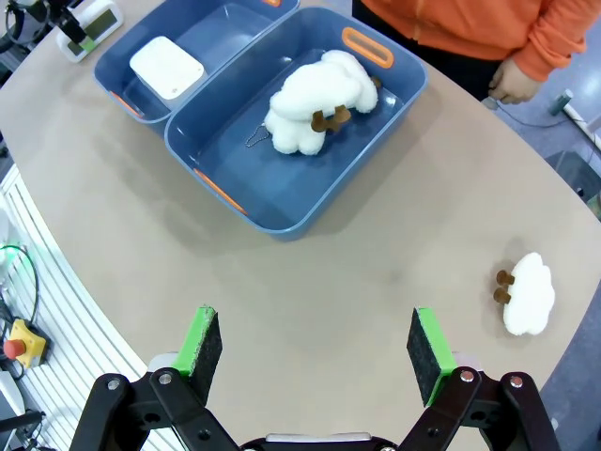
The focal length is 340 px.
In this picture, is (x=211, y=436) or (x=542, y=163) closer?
(x=211, y=436)

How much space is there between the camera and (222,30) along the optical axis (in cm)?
48.9

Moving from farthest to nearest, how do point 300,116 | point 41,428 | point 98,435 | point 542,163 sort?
point 41,428, point 542,163, point 300,116, point 98,435

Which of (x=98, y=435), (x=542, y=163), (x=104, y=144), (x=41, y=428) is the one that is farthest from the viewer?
(x=41, y=428)

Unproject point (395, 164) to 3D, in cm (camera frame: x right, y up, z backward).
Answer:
(12.5, 8.9, -43.1)

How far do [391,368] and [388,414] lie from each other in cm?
6.0

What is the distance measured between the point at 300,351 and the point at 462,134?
368 millimetres

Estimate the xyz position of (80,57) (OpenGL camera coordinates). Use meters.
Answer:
(-0.440, 0.347, -0.511)

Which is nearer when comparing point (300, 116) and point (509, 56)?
point (300, 116)

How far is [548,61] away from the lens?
379mm

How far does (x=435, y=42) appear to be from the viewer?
497mm

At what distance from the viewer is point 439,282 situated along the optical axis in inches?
15.61

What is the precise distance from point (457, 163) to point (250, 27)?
0.388 meters

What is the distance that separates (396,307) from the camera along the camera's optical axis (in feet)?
1.291

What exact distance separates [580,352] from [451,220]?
54.94 inches

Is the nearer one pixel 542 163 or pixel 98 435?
pixel 98 435

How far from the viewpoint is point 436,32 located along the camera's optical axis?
1.546 feet

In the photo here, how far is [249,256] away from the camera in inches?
16.41

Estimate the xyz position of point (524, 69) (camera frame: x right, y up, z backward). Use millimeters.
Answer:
(369, 268, -431)

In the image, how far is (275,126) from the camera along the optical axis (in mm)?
399

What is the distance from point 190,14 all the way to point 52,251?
555 mm

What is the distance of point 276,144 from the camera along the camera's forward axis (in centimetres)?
40.5

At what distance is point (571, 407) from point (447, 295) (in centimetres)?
143.5
